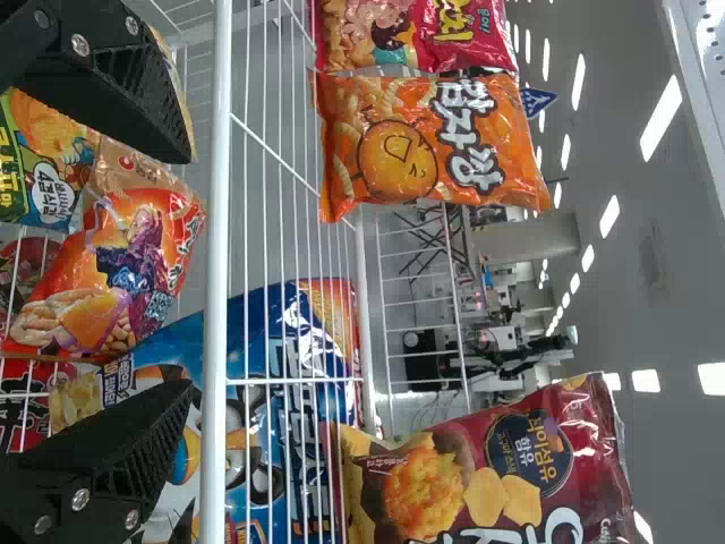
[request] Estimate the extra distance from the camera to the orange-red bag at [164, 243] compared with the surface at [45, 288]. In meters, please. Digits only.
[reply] 0.089
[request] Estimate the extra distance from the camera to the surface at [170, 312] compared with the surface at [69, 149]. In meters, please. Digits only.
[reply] 0.098
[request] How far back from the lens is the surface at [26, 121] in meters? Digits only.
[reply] 0.382
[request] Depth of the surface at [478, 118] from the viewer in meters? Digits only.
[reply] 0.435
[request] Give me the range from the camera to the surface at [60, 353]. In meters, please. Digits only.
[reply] 0.412
